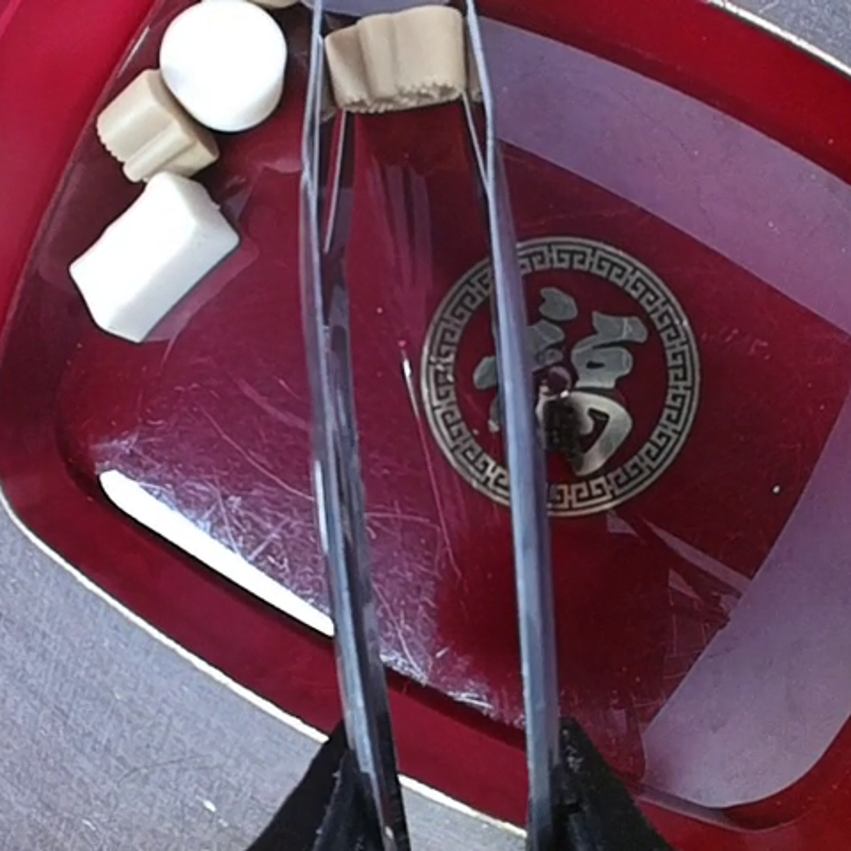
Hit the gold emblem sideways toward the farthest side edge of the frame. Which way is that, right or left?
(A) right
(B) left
(B) left
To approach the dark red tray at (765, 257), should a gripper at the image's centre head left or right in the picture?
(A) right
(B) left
(A) right
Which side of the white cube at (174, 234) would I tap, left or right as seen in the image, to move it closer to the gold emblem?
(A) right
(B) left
(B) left
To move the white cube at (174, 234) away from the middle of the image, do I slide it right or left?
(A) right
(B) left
(B) left
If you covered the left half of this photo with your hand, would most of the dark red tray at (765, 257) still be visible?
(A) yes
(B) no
(A) yes
